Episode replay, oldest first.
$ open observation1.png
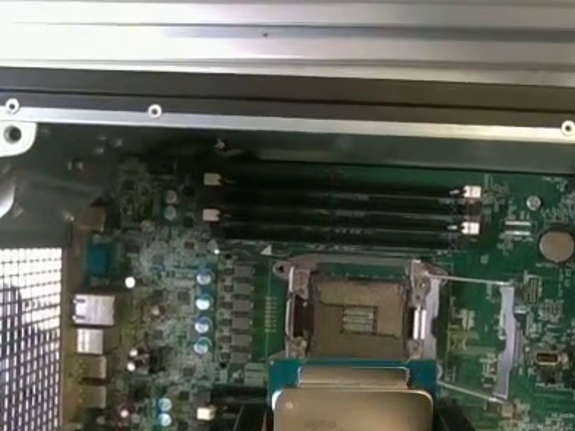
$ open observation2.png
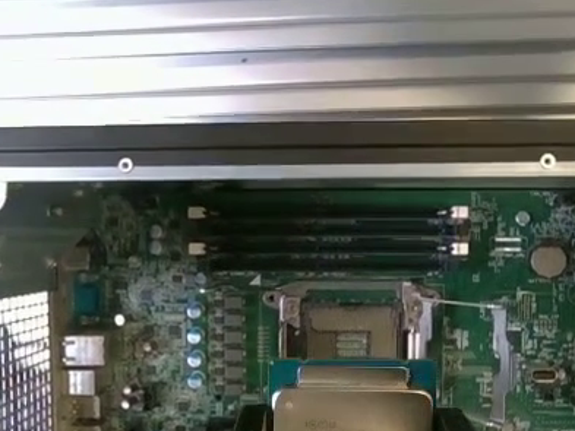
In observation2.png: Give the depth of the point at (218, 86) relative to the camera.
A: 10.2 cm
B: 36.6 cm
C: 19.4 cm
B
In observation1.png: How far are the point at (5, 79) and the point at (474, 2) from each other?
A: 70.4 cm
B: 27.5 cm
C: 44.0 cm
B
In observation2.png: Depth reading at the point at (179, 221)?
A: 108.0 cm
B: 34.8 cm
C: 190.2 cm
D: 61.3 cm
B
